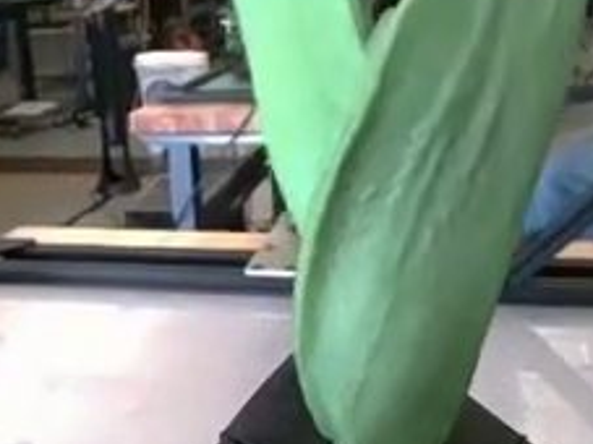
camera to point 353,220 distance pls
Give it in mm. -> 74
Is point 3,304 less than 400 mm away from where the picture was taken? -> no
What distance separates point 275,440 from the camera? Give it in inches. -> 2.9
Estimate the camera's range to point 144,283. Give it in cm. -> 77.2
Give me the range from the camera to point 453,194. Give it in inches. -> 2.9
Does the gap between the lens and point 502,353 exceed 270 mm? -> yes
